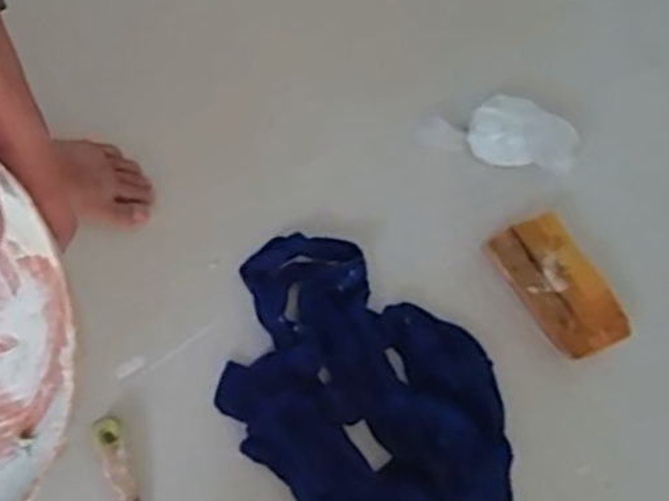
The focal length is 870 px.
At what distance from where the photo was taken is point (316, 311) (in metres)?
0.934

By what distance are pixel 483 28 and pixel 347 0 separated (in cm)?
24.8

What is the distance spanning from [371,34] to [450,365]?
0.846 metres

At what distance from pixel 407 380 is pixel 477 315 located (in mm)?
172

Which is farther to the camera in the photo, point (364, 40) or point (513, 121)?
point (364, 40)

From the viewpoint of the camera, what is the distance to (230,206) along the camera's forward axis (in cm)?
100.7

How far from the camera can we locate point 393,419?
88.3 centimetres

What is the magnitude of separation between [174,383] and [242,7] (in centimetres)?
96.3

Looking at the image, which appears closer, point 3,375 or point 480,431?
point 3,375

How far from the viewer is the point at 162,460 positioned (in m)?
0.821

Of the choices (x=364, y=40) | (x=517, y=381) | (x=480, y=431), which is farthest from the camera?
(x=364, y=40)

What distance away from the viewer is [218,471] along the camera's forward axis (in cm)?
83.3

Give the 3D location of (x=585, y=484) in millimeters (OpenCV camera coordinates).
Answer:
(264, 253, 966)

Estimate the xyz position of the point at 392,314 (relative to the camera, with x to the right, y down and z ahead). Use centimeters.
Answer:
(5.8, 6.9, 93.3)

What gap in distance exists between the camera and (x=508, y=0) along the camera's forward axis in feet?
4.929

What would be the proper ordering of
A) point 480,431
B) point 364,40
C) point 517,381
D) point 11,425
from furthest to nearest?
point 364,40
point 517,381
point 480,431
point 11,425

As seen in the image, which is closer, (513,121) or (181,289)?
(181,289)

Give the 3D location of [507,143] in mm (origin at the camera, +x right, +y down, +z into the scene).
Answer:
(200, -126, 1081)

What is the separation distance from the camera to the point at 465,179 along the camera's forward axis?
3.559 feet

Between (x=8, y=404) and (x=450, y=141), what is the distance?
0.827 m

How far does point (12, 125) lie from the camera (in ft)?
1.054

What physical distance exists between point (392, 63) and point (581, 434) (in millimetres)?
832

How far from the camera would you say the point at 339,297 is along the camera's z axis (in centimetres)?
94.6
